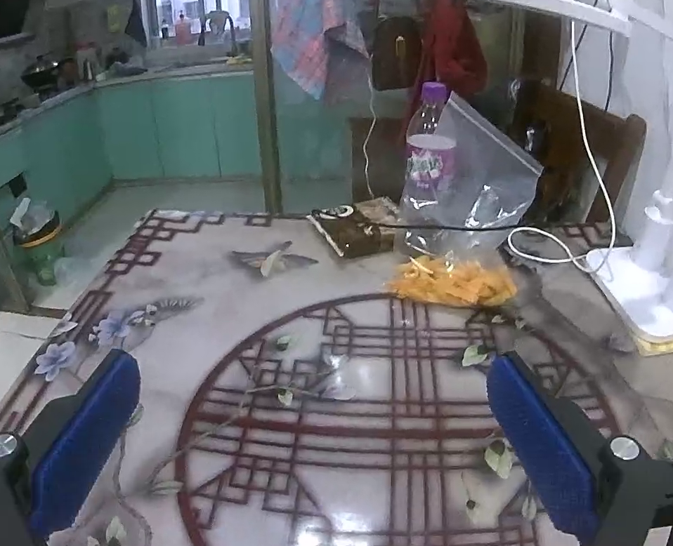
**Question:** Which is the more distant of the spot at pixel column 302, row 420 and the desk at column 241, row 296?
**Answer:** desk at column 241, row 296

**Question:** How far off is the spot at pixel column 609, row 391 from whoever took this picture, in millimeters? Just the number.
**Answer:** 401

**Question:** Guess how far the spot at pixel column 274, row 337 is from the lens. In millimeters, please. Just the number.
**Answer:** 493

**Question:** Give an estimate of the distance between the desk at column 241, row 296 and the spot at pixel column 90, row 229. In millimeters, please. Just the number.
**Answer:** 2149

